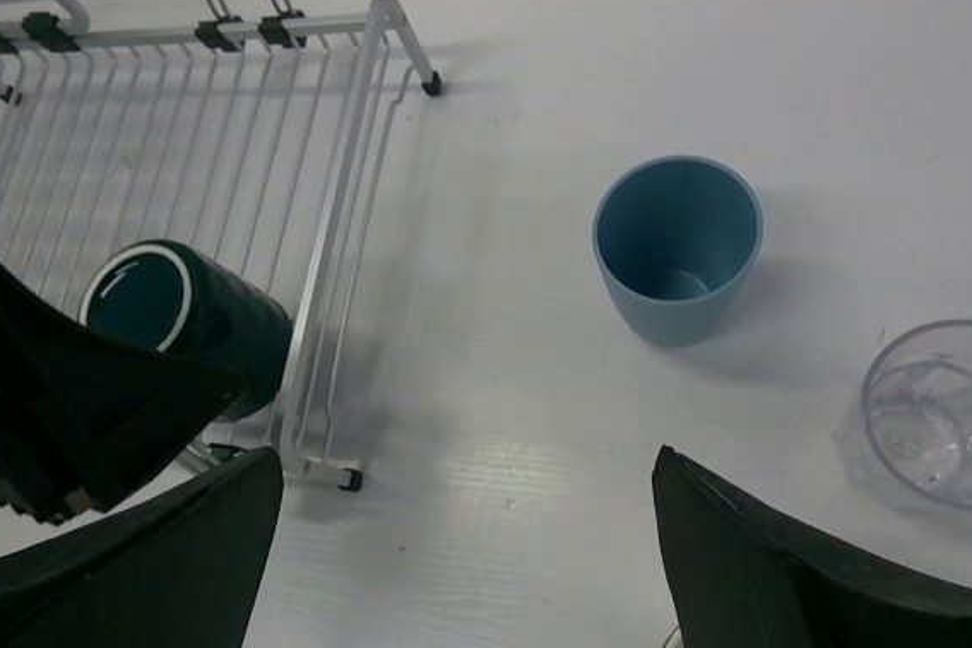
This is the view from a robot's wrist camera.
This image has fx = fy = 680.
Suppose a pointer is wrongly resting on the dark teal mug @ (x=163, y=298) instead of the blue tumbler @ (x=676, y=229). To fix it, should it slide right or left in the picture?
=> Right
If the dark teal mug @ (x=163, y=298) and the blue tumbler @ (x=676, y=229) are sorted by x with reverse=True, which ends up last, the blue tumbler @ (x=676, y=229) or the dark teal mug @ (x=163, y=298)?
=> The dark teal mug
